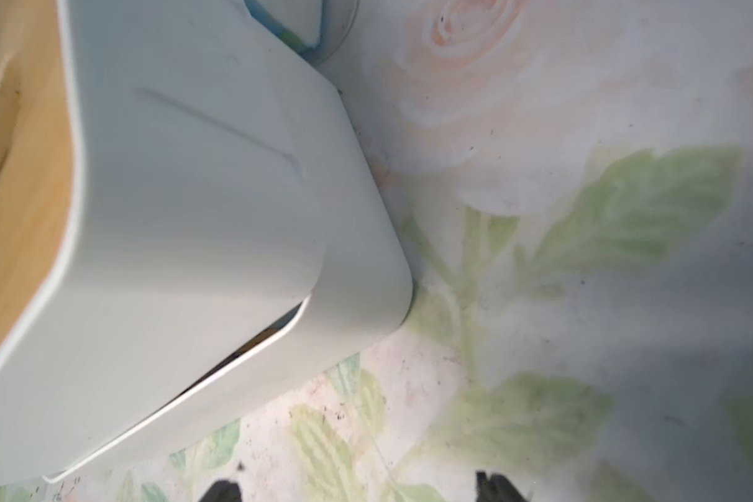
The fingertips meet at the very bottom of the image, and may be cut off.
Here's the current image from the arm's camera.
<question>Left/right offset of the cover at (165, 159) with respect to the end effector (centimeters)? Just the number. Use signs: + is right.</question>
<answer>-3.5</answer>
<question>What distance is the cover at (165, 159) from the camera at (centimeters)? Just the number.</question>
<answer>7.9</answer>
